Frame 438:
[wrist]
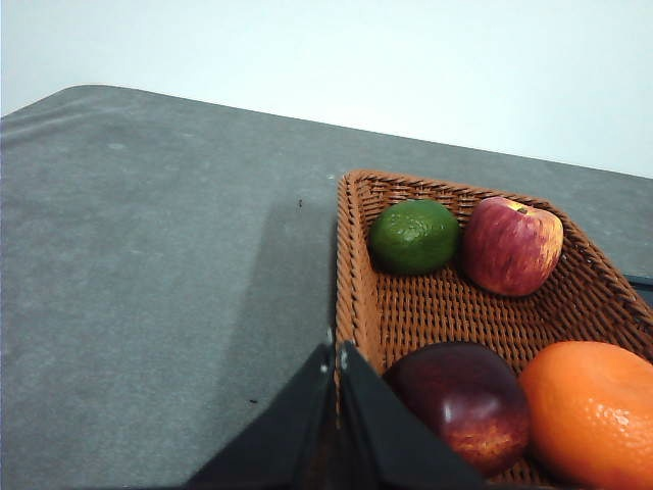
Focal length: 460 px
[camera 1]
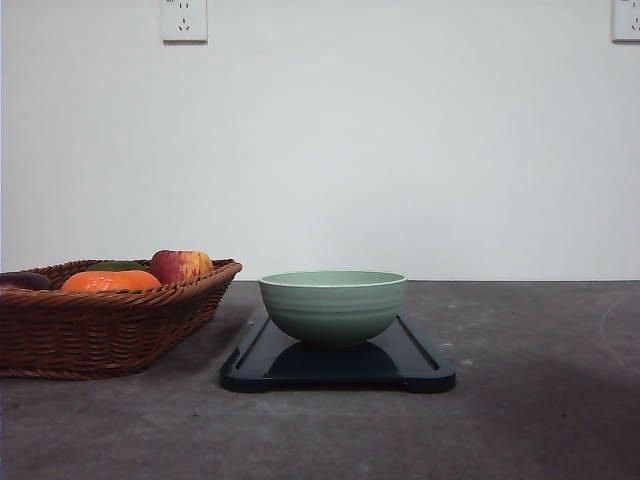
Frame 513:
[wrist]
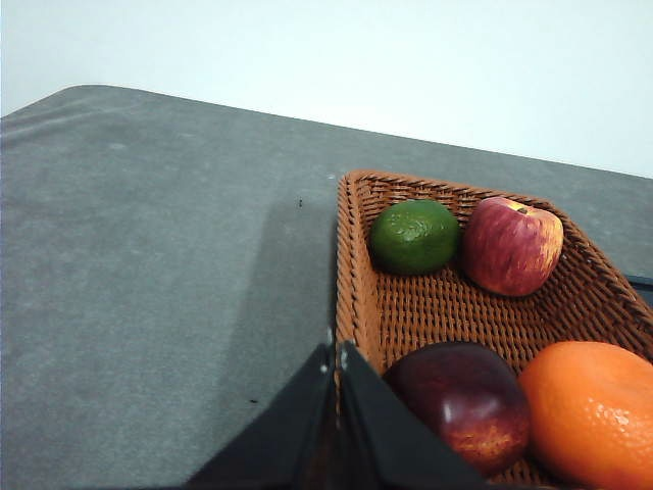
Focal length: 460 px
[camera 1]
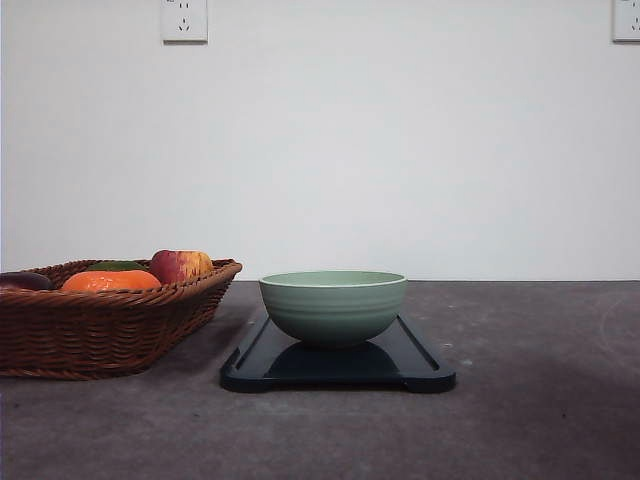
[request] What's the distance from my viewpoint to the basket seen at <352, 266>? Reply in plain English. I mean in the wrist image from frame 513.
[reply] The camera is separated from the basket seen at <352, 266> by 27.2 centimetres.
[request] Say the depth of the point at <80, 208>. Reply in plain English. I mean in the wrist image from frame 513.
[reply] From where the picture was taken, the point at <80, 208> is about 39.5 centimetres away.
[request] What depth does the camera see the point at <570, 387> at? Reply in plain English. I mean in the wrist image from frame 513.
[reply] The point at <570, 387> appears at a camera distance of 21.6 centimetres.
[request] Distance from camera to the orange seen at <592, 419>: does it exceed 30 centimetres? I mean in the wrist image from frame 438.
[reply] no
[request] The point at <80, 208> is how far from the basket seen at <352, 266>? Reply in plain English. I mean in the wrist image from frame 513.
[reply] A string stretched from the basket seen at <352, 266> to the point at <80, 208> would measure 26.1 centimetres.
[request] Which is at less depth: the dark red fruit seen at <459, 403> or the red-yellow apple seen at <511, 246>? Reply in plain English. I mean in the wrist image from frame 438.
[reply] Between the dark red fruit seen at <459, 403> and the red-yellow apple seen at <511, 246>, the lens is nearest to the dark red fruit.
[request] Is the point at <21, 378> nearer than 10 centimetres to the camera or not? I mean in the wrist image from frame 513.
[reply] no
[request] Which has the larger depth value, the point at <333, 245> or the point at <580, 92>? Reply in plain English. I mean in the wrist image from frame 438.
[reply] Of the point at <333, 245> and the point at <580, 92>, the one with the larger depth is the point at <580, 92>.
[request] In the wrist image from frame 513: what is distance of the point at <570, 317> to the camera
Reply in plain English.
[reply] The picture puts the point at <570, 317> at a depth of 33.2 centimetres.
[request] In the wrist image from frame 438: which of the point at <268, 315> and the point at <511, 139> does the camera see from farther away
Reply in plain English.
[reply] Of the point at <268, 315> and the point at <511, 139>, the one sitting further away is the point at <511, 139>.
